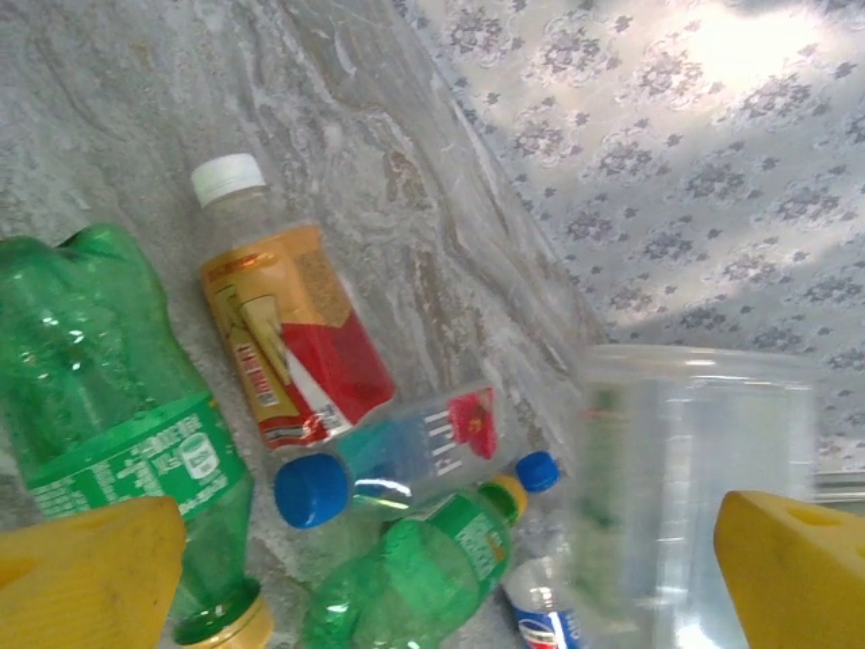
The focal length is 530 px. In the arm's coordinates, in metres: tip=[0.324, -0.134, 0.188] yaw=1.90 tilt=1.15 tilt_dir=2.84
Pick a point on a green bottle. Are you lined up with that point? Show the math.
Green bottle: pixel (115, 419)
Spot straight below the gripper: (71, 530)
Error right in the picture ≈ -0.013 m, after correcting for the viewing angle (in raw pixels, the point is right of the landing spot)
Error up in the picture ≈ 0.032 m
Picture right, in the arm's axes = (cos(yaw), sin(yaw)) = (cos(1.90), sin(1.90)) = (-0.323, 0.946)
Picture up, in the arm's axes = (-sin(yaw), cos(yaw)) = (-0.946, -0.323)
Move = error right · picture right + error up · picture up = -0.013 · (-0.323, 0.946) + 0.032 · (-0.946, -0.323) = (-0.026, -0.023) m
Goal = tip + move = (0.324, -0.134) + (-0.026, -0.023) = (0.298, -0.157) m
Distance to move = √((-0.026)² + (-0.023)²) = 0.035 m
Lined up (within 0.02 m)? 0.035 ≥ 0.02, so no
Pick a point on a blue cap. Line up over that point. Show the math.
Blue cap: pixel (311, 487)
Spot straight below the gripper: (71, 530)
Error right in the picture ≈ 0.073 m
Error up in the picture ≈ 0.018 m
Picture right, in the arm's axes = (cos(yaw), sin(yaw)) = (cos(1.90), sin(1.90)) = (-0.323, 0.946)
Picture up, in the arm's axes = (-sin(yaw), cos(yaw)) = (-0.946, -0.323)
Move = error right · picture right + error up · picture up = 0.073 · (-0.323, 0.946) + 0.018 · (-0.946, -0.323) = (-0.041, 0.063) m
Goal = tip + move = (0.324, -0.134) + (-0.041, 0.063) = (0.283, -0.071) m
Distance to move = √((-0.041)² + 0.063²) = 0.075 m
Lined up before the move (within 0.02 m)? 0.075 ≥ 0.02, so no
